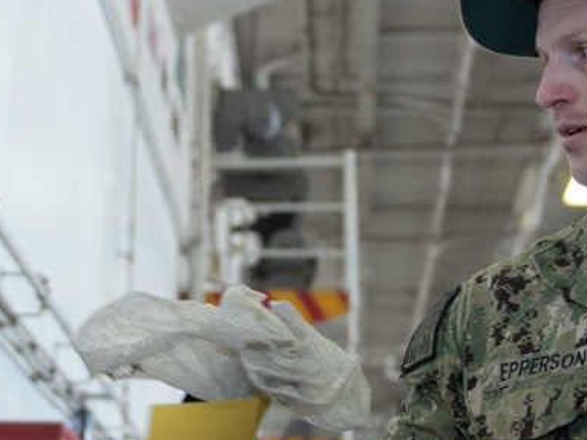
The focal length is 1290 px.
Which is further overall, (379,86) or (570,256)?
(379,86)

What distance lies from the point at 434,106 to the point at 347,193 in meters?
3.18

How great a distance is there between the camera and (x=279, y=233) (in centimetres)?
943

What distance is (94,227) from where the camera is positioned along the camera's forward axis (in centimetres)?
456

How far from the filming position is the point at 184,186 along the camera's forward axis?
780cm

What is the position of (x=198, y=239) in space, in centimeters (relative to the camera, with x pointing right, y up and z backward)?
(-58, -12, -784)

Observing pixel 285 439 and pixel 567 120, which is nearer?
pixel 567 120

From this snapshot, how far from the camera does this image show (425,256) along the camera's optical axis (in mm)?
14634

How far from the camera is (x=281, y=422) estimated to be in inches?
379

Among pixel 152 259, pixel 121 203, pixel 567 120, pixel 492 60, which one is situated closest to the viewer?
pixel 567 120

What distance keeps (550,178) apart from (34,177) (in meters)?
9.36

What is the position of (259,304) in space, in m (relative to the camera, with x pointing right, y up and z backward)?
(-0.04, -0.09, -1.36)

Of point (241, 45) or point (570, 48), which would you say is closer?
point (570, 48)

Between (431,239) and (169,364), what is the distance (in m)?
12.5

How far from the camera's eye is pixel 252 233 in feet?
34.1

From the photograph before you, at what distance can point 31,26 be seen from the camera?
345 centimetres

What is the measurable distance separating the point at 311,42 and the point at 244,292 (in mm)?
9364

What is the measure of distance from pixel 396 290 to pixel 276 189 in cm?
718

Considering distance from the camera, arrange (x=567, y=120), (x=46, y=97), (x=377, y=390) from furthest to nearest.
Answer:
(x=377, y=390)
(x=46, y=97)
(x=567, y=120)

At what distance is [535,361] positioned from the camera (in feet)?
4.92

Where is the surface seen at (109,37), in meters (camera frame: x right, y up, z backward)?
(-0.69, 0.69, -4.85)

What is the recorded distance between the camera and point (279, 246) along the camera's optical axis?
30.8 ft

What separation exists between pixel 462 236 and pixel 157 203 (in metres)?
7.76
